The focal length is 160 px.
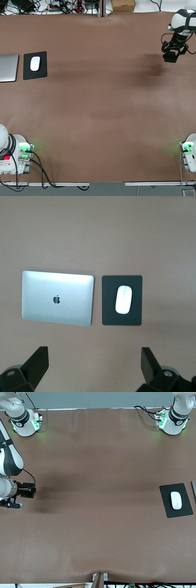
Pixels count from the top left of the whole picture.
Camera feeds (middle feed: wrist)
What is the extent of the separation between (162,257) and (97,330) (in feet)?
1.307

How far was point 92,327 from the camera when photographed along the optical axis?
67.5 centimetres

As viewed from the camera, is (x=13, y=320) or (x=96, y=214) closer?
(x=96, y=214)

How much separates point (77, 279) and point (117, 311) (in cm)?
21.0

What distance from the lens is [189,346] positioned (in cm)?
63.7

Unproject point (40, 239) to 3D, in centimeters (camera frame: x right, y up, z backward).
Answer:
(-23.5, 22.5, -66.2)

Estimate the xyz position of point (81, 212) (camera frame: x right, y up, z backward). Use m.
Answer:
(-0.067, 0.326, -0.635)

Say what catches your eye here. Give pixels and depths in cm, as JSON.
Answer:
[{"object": "laptop", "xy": [42, 298], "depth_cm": 67.6}, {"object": "mouse", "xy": [123, 299], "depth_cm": 62.6}]

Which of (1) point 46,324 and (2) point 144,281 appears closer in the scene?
(2) point 144,281

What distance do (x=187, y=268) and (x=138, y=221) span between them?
270mm

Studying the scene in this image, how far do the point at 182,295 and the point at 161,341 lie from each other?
212 millimetres

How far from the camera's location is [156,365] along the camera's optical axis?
0.114 m

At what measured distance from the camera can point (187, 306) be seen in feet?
2.045

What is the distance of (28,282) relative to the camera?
678mm

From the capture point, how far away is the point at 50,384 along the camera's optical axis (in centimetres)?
72.1

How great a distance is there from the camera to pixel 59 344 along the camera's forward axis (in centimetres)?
69.7

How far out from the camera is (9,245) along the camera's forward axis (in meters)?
0.679

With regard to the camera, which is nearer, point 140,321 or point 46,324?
point 140,321
